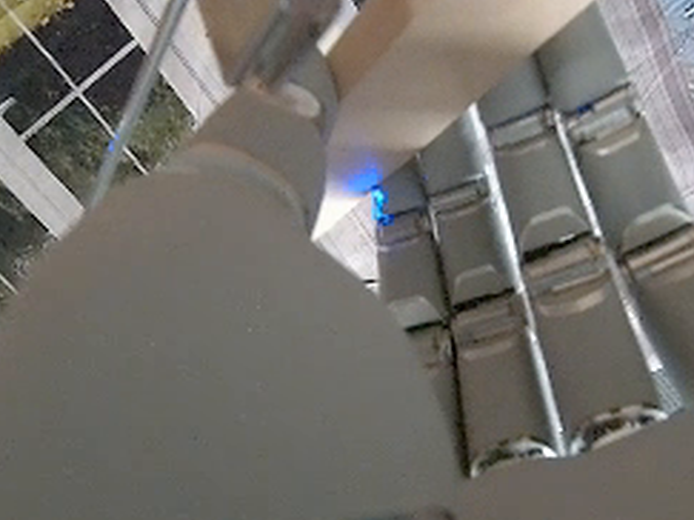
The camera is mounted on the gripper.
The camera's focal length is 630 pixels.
> Estimate how far from the lens the point at <149, 7> is. Give it in centimeters.
64.2cm.
> From this vantage point, how far off is the point at <9, 138>? Give it in centimeters.
66.8cm.
> What's the range from the camera to the point at <1, 281>? Give it in centimeters.
71.6cm.
> Measure the straight-line distance from the point at <669, 70> to the point at <149, 7>. Give it in centimeters.
55.1cm.
> camera to the point at <669, 70> distance pls
Give it in centimeters.
70.2cm.
> Camera-to-point at <158, 161> range? Give it in centimeters.
68.7cm.
